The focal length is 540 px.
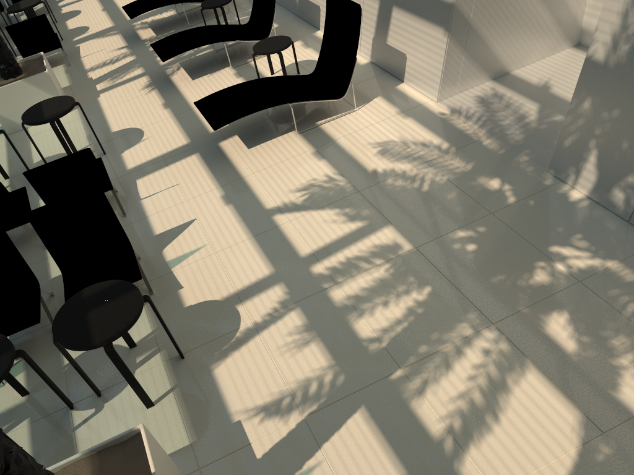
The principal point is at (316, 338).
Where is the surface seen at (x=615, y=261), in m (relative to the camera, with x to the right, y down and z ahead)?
(2.43, -0.62, 4.39)

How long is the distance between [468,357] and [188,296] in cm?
262

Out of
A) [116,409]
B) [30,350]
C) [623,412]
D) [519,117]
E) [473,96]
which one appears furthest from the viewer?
[473,96]

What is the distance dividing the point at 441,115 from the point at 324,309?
328 cm

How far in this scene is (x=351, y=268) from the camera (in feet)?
16.1

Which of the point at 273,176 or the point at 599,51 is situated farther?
the point at 273,176

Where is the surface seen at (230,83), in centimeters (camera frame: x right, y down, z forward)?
(-131, -384, 813)

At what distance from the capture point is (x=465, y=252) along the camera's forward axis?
479 centimetres

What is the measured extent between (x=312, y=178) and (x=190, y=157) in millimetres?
1828

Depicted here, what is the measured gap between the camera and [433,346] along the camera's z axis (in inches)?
164

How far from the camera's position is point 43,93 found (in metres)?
8.19

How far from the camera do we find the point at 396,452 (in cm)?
363

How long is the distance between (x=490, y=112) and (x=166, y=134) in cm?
422

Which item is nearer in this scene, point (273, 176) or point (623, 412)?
point (623, 412)

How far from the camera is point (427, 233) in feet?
16.6

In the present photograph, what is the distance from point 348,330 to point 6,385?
3.03 meters

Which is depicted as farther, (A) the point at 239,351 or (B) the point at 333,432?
(A) the point at 239,351

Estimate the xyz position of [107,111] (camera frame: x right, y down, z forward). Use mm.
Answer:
(-3212, -3479, 8272)

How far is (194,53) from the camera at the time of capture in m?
9.21

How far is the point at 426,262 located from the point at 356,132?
254 centimetres

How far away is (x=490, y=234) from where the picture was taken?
192 inches

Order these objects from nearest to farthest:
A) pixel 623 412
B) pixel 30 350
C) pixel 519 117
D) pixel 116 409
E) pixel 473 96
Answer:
pixel 623 412 < pixel 116 409 < pixel 30 350 < pixel 519 117 < pixel 473 96

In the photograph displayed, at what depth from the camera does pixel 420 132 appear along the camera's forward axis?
6.23m
